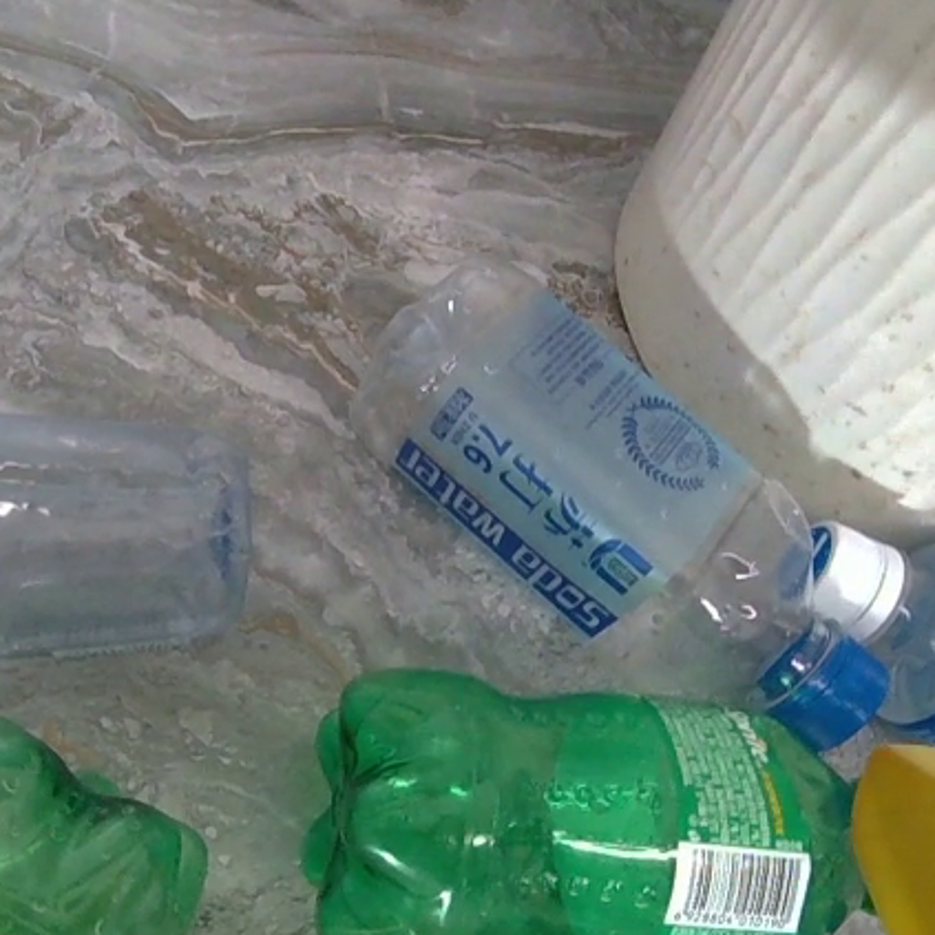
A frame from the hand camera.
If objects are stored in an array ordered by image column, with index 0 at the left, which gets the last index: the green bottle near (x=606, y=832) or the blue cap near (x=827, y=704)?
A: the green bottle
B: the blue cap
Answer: B
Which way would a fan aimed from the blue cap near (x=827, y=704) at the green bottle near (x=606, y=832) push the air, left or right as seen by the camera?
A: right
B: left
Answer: B
